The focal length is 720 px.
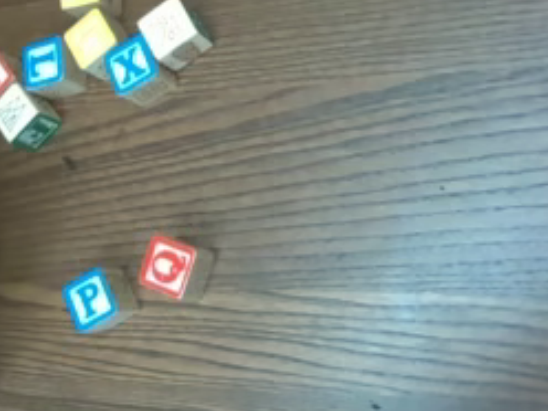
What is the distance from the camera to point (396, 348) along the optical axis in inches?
15.47

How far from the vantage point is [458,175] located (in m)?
0.39

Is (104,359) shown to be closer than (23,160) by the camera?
Yes

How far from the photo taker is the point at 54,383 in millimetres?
455

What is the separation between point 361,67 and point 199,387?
0.686 feet

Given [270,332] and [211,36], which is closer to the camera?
[270,332]

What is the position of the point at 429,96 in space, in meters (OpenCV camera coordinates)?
(0.084, -0.060, 0.403)

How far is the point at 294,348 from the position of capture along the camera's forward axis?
0.41 metres

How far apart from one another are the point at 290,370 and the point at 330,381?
0.076 ft

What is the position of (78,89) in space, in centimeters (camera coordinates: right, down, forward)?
(-13.1, -7.7, 46.6)

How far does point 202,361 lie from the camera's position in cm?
42.6

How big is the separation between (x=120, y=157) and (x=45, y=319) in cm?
11.8

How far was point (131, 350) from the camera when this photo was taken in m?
0.44

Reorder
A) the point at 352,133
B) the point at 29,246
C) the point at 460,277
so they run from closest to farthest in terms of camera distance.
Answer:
the point at 460,277
the point at 352,133
the point at 29,246

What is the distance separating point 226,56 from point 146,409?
223 millimetres

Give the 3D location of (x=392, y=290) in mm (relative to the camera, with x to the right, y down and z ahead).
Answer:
(62, 46, 397)

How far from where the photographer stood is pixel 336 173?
1.356 ft

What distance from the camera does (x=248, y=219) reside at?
426 millimetres

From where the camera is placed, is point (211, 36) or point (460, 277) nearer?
point (460, 277)

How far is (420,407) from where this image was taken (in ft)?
1.26

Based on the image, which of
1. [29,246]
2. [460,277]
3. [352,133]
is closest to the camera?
[460,277]

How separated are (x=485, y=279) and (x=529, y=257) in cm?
2.4

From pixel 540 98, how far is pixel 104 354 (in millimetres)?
292
